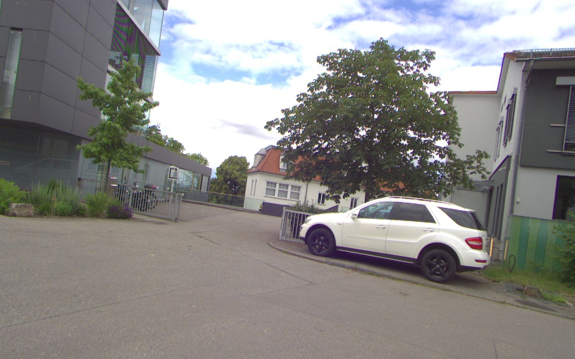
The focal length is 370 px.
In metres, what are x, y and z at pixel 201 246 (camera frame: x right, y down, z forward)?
(-2.16, 1.62, 9.15)

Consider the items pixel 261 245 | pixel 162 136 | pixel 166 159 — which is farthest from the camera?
pixel 162 136

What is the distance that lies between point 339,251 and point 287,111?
6.83 m

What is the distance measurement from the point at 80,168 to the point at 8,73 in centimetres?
471

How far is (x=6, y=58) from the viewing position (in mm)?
13087

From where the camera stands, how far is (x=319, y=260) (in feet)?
29.8

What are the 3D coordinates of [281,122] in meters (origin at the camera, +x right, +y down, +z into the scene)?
(-0.25, -2.14, 14.61)

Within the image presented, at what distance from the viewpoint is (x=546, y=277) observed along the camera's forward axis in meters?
10.8

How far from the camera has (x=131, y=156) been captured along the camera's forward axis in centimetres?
1266

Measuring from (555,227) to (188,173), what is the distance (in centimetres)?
3179

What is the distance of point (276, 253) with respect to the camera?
9.62 m

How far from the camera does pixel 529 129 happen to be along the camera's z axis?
48.0 ft

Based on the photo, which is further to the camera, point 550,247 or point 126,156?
point 126,156

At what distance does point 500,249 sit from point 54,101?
18.1 metres

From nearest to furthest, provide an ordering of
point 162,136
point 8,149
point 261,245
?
point 261,245 < point 8,149 < point 162,136

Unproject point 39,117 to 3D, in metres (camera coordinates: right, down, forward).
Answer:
(-8.92, -2.15, 13.03)

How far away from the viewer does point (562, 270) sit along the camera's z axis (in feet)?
37.1

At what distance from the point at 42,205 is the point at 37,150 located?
7216mm

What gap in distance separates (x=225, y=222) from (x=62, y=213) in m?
7.95

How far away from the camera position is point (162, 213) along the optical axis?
55.8 feet

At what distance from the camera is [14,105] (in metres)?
13.0

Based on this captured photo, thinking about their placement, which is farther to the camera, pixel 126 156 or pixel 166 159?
pixel 166 159

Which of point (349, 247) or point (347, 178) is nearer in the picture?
point (349, 247)
